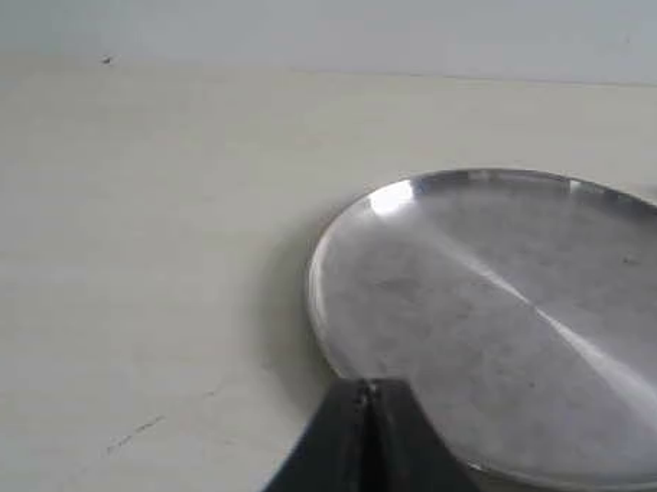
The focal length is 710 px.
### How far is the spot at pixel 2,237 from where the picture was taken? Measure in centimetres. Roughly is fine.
45 centimetres

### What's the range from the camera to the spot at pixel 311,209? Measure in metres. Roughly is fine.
0.49 metres

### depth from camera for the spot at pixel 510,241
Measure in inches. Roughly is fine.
18 inches

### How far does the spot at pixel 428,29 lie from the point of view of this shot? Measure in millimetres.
651 millimetres

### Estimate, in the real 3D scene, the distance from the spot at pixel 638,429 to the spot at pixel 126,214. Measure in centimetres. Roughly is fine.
33 centimetres

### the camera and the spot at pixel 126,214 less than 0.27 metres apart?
no

